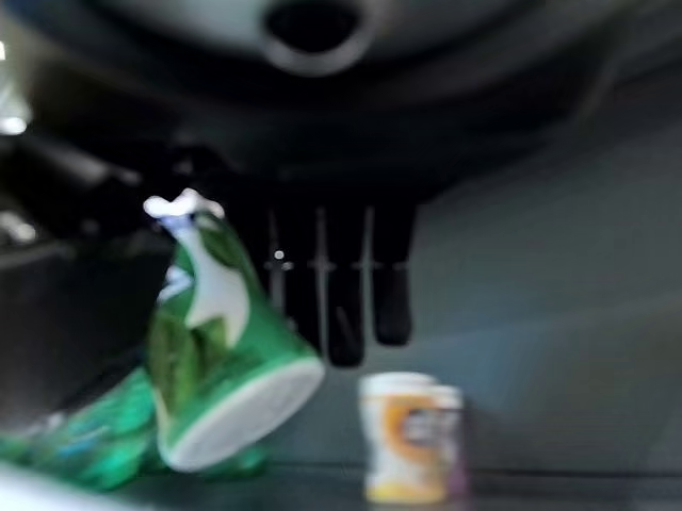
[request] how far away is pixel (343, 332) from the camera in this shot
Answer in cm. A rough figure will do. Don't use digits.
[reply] thirteen centimetres
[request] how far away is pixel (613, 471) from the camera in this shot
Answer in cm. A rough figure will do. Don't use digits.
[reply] twenty-five centimetres
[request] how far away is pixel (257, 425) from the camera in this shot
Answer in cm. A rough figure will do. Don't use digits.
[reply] ten centimetres
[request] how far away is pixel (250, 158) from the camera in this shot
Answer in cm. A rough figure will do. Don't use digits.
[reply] eight centimetres
